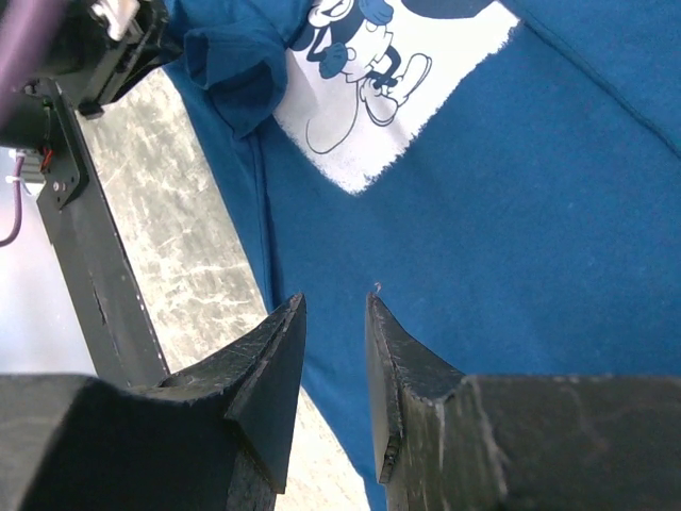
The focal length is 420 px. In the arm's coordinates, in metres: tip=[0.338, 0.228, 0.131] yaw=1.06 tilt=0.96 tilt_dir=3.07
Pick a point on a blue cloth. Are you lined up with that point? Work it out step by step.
Blue cloth: pixel (518, 236)
Spot straight below the gripper: (444, 278)
Error right in the picture ≈ 0.041 m
Error up in the picture ≈ 0.024 m
Picture right, in the arm's axes = (cos(yaw), sin(yaw)) = (cos(1.06), sin(1.06)) = (0.489, 0.872)
Picture up, in the arm's axes = (-sin(yaw), cos(yaw)) = (-0.872, 0.489)
Move = error right * picture right + error up * picture up = 0.041 * (0.489, 0.872) + 0.024 * (-0.872, 0.489) = (-0.001, 0.047) m
New position = tip + move = (0.338, 0.228) + (-0.001, 0.047) = (0.337, 0.275) m
Distance to move = sqrt((-0.001)^2 + 0.047^2) = 0.047 m
Lined up (within 0.02 m)? 0.047 >= 0.02, so no
